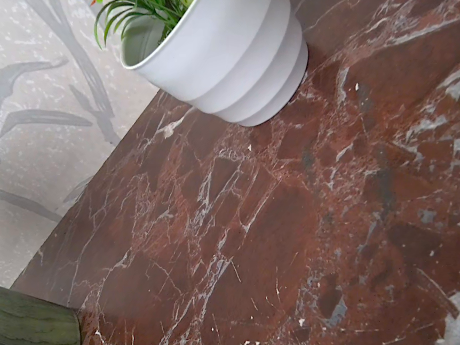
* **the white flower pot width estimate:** 0.108 m
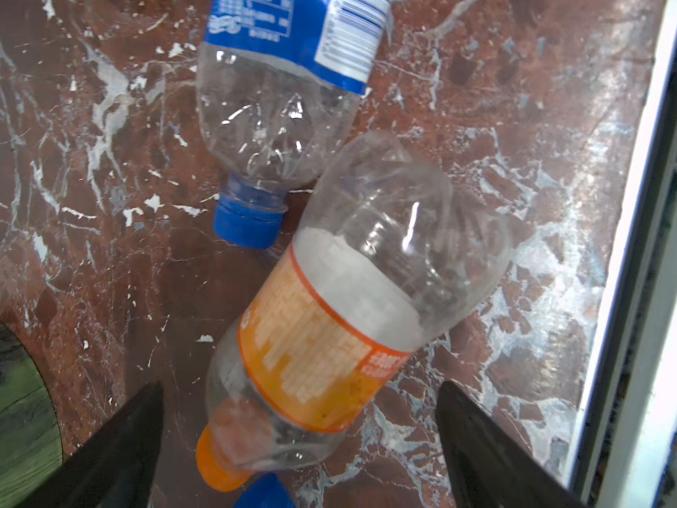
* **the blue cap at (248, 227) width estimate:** 0.017 m
